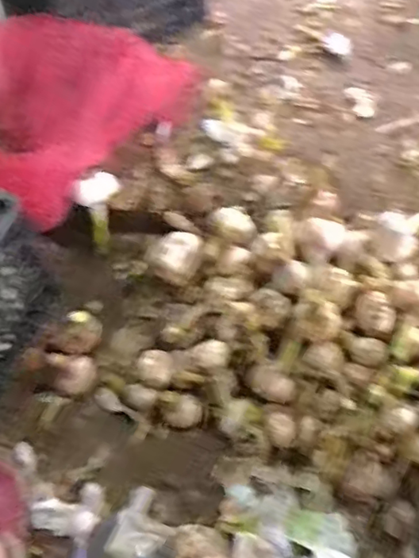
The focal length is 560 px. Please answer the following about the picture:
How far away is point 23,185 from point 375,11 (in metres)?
0.761

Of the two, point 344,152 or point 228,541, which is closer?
point 228,541

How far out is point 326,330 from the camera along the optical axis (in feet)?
2.406

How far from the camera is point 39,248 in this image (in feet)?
2.519

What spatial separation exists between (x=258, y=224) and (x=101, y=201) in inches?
9.25

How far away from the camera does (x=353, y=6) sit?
3.549 feet

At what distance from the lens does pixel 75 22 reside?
936 millimetres

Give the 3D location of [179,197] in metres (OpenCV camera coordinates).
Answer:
(-0.042, -0.130, 0.896)

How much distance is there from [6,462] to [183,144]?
53.0 cm

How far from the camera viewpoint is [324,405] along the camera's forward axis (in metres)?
0.760

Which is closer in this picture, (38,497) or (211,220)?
(38,497)

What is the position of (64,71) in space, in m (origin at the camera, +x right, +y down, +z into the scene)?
(-0.232, -0.344, 0.954)

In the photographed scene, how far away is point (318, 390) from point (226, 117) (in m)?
0.463

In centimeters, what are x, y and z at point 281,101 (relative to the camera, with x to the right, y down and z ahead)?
(12.7, -30.7, 95.0)

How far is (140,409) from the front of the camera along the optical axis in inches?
30.72

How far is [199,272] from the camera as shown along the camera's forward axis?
0.817 metres

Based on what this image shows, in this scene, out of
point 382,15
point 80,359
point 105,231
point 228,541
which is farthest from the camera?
point 382,15

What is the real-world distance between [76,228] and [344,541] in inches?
22.69

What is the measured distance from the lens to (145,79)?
910mm

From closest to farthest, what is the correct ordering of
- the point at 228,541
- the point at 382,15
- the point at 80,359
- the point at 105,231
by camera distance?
the point at 228,541
the point at 80,359
the point at 105,231
the point at 382,15

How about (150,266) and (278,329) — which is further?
(150,266)

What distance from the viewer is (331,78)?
38.49 inches

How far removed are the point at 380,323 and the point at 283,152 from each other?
0.334 metres
